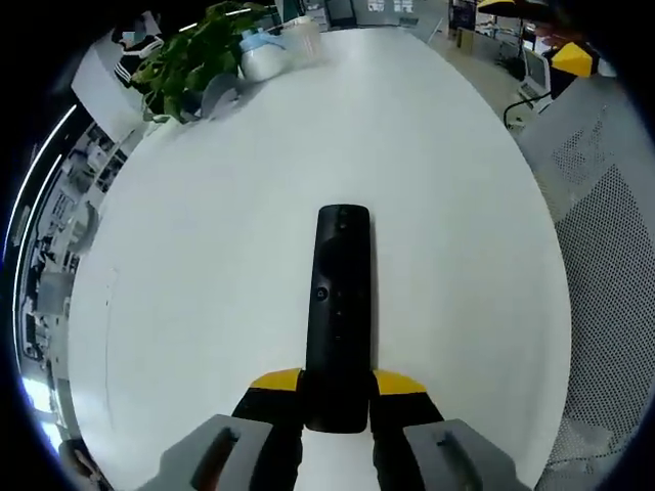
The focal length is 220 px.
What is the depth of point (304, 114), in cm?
24.1
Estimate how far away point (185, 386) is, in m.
0.14
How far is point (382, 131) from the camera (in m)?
0.20
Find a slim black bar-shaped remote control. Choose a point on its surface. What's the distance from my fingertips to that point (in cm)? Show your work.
Where the fingertips would meet: pixel (333, 343), depth ≈ 12.4 cm
Slim black bar-shaped remote control: pixel (335, 381), depth ≈ 10.3 cm
Forward = object depth − fingertip depth = 10.3 − 12.4 = -2.1 cm
Right of the fingertips ≈ 0.1 cm
Down from the fingertips ≈ 1.5 cm
Straight-line distance = √(forward² + right² + down²) = √((-2.1)² + 0.1² + 1.5²) = 2.6 cm
